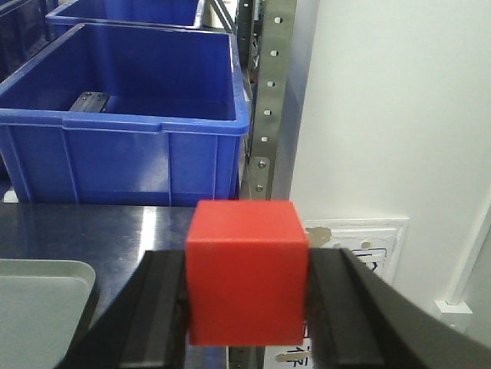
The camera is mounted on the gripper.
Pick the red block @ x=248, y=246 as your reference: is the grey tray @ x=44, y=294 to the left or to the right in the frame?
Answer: left
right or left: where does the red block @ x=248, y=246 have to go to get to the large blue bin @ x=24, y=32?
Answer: left
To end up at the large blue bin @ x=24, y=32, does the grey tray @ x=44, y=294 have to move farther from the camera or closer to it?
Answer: farther
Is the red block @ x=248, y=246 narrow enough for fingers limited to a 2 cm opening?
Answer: no
